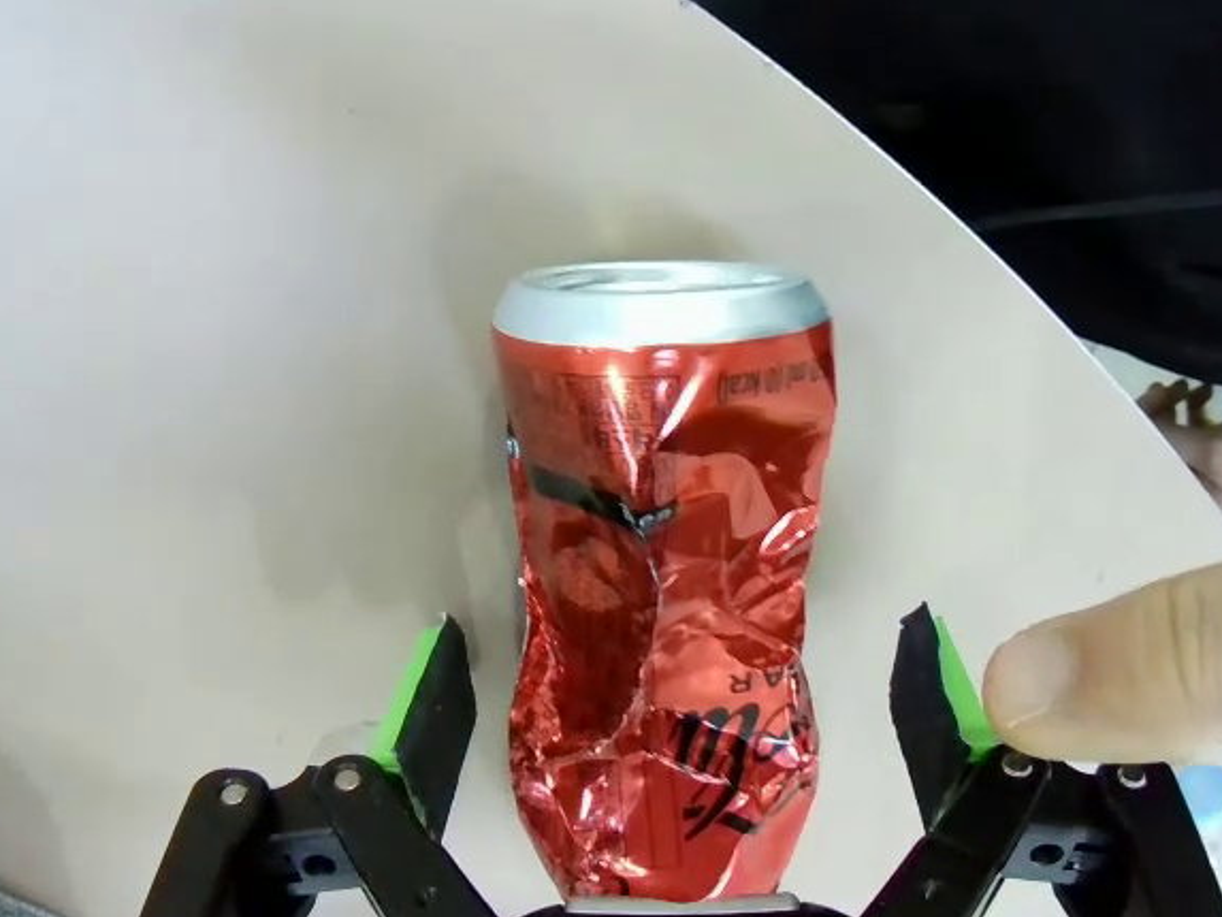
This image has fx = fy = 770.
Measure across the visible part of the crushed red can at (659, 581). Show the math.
Actual span ≈ 5.0 cm
Edges: (520, 585), (804, 578)
Span in the image = √((804 - 520)² + (585 - 578)²) = 284 px
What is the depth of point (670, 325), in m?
0.095
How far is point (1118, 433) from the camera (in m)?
0.192
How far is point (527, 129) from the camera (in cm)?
12.8
